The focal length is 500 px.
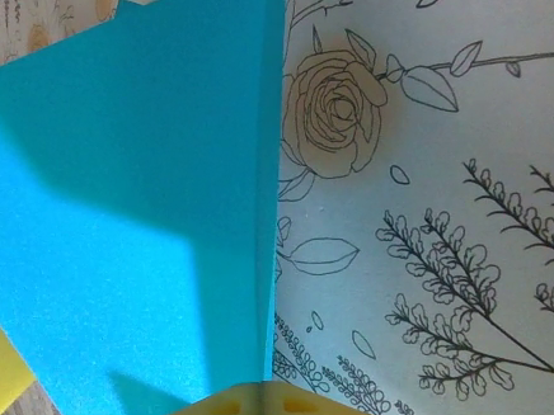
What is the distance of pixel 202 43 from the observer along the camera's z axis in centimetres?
8.9

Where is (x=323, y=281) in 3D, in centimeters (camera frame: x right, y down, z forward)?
(1.0, 1.6, 11.1)

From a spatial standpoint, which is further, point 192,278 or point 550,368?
point 192,278

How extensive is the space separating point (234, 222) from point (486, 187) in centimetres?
4.6

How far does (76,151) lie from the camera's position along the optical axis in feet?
0.31

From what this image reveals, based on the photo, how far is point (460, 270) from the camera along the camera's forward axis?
0.282 ft

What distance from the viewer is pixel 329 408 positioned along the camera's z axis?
3.08 inches

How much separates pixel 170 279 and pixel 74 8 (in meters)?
0.15

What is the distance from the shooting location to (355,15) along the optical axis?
9.5 cm

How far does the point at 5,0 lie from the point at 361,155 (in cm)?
25.5

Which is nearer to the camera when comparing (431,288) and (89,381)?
(431,288)

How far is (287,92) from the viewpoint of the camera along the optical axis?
0.365ft

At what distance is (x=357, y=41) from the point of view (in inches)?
3.76

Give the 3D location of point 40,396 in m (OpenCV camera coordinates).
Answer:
(-0.165, 0.131, 0.333)

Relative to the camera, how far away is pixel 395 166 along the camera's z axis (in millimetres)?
93

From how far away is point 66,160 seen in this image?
9.5 centimetres

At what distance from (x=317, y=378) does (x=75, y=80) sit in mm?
84

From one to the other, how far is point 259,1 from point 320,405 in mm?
69

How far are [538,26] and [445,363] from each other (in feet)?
0.19

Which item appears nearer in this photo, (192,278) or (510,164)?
(510,164)

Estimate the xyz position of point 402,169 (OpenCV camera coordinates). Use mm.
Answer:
(23, -7, 92)
